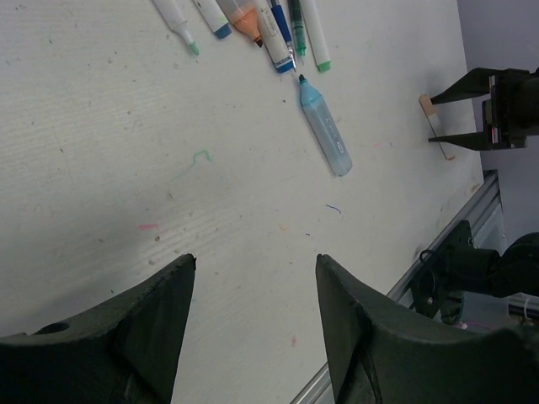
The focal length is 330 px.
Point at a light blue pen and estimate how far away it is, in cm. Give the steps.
Location: (324, 126)
Edges: (300, 75), (344, 174)
Size in the image = √((344 - 300)² + (174 - 75)²) = 108 px
Actual size ≈ 10.2 cm
Depth = focal length · actual size / size in the image = 330 · 10.2 / 108 = 31.2 cm
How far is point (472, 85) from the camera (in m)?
0.424
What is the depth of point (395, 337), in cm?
6.0
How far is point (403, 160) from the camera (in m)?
0.422
